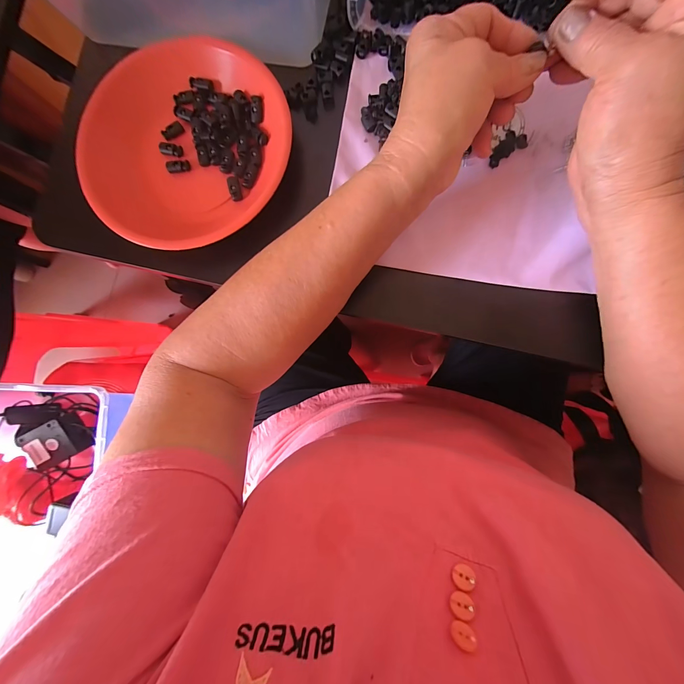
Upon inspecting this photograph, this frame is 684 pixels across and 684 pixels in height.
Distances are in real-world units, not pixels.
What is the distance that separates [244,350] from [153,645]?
0.157 metres

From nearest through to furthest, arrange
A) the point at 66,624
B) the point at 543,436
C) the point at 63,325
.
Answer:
the point at 66,624
the point at 543,436
the point at 63,325

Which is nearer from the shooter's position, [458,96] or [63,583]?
[63,583]

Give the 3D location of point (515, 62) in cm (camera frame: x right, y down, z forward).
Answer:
(10.9, -17.6, 19.3)

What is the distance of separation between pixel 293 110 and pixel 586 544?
403 millimetres

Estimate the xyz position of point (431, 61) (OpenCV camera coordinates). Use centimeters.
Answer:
(5.3, -16.5, 18.0)

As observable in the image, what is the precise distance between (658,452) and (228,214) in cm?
39.9

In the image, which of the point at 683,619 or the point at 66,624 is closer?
the point at 66,624

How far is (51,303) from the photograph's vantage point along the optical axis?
124.8cm

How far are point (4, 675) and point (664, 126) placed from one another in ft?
1.255

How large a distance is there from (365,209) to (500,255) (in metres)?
0.140

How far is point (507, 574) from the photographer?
0.164 metres

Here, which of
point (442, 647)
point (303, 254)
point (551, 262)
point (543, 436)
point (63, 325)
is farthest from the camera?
point (63, 325)

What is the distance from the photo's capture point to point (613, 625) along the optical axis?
144mm

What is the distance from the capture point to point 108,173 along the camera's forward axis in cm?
28.5

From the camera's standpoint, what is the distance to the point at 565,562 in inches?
6.51

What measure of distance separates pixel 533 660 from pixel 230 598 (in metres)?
0.140

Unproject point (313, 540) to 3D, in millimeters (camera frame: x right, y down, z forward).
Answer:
(-16, 110, 169)

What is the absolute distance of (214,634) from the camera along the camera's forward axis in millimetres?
129

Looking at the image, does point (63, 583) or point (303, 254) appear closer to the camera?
point (63, 583)

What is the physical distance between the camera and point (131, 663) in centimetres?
11.6

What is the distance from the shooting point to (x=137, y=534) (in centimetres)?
14.7

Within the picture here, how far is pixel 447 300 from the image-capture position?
0.272m
